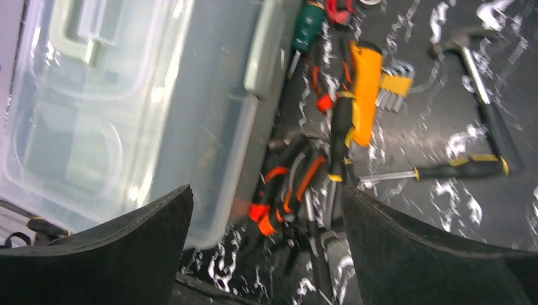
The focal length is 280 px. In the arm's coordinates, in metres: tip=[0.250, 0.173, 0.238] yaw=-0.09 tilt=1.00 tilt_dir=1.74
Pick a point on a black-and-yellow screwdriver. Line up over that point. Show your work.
Black-and-yellow screwdriver: pixel (444, 170)
Spot straight below the gripper: (328, 181)
Error right in the image ≈ 0.133 m
Error up in the image ≈ 0.013 m
Image right, in the arm's axes = (cos(yaw), sin(yaw)) = (cos(-0.09), sin(-0.09)) = (0.996, -0.090)
Image up, in the arm's axes = (-sin(yaw), cos(yaw)) = (0.090, 0.996)
Move = error right × image right + error up × image up = 0.133 × (0.996, -0.090) + 0.013 × (0.090, 0.996) = (0.134, 0.001) m
New position = tip + move = (0.250, 0.173) + (0.134, 0.001) = (0.384, 0.174) m
Distance to move = √(0.134² + 0.001²) = 0.134 m
Already lined up (within 0.02 m)? 0.134 ≥ 0.02, so no
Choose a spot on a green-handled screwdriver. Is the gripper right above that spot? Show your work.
Green-handled screwdriver: pixel (309, 22)
Spot straight below the gripper: (328, 181)
Error right in the image ≈ -0.014 m
Error up in the image ≈ 0.204 m
Image right, in the arm's axes = (cos(yaw), sin(yaw)) = (cos(-0.09), sin(-0.09)) = (0.996, -0.090)
Image up, in the arm's axes = (-sin(yaw), cos(yaw)) = (0.090, 0.996)
Move = error right × image right + error up × image up = -0.014 × (0.996, -0.090) + 0.204 × (0.090, 0.996) = (0.004, 0.204) m
New position = tip + move = (0.250, 0.173) + (0.004, 0.204) = (0.254, 0.377) m
Distance to move = √(0.004² + 0.204²) = 0.204 m
Lined up (within 0.02 m)? 0.204 ≥ 0.02, so no
